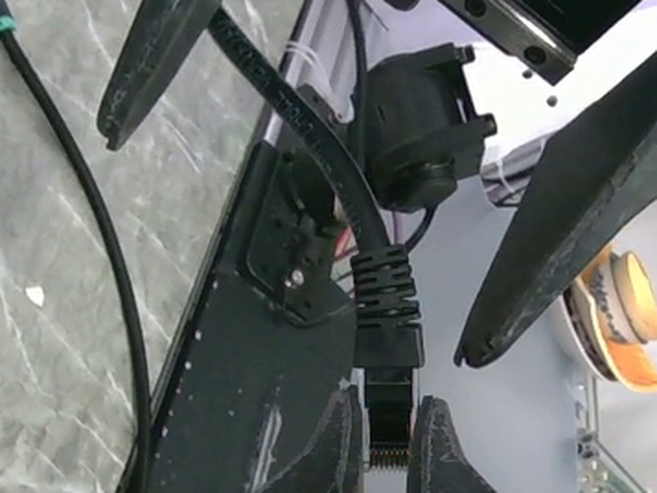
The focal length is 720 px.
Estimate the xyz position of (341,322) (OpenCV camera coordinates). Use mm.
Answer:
(10, 55, 514)

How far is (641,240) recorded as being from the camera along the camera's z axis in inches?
37.68

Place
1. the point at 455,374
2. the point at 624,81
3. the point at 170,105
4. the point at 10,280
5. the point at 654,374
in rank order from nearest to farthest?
the point at 624,81, the point at 10,280, the point at 170,105, the point at 455,374, the point at 654,374

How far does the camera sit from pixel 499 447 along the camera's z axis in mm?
644

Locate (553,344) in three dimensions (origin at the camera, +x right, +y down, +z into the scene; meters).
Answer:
(0.269, 0.117, 0.836)

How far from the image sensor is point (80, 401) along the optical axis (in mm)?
347

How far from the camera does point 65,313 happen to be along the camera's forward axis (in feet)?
1.182

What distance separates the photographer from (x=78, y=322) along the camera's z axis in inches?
14.29

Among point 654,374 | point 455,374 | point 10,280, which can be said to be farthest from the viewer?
point 654,374

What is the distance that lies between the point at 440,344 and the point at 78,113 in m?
0.347

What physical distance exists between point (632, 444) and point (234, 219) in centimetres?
111.5

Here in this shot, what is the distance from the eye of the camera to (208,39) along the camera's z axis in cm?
52.8

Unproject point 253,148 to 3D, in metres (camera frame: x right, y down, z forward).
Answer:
(-0.051, -0.067, 0.521)

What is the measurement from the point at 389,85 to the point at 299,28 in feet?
0.706

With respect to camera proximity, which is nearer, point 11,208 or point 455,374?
point 11,208

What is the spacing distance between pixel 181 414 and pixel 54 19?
0.226 m

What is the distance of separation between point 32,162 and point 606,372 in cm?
66.9

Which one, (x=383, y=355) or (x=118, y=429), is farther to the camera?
(x=118, y=429)

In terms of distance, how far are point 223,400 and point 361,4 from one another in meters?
0.468

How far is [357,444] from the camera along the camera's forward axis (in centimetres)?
11.2

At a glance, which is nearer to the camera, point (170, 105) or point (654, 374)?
point (170, 105)

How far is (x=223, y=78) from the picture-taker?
0.524m

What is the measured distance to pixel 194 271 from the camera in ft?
1.424
